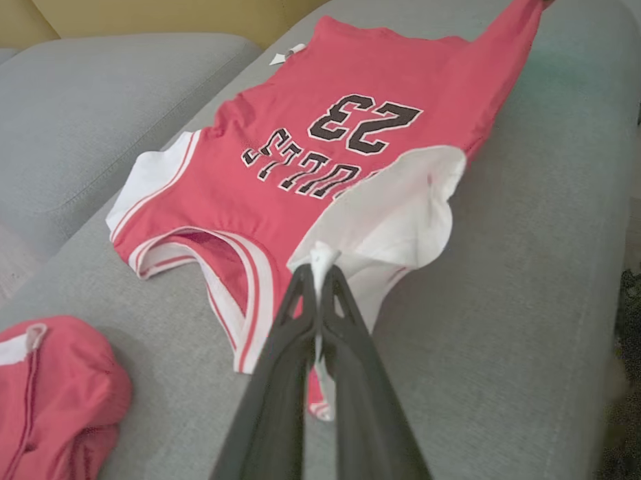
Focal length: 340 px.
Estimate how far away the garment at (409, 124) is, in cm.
27.8
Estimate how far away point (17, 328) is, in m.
0.253
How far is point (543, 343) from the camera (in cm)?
20.6
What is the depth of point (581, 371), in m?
0.196
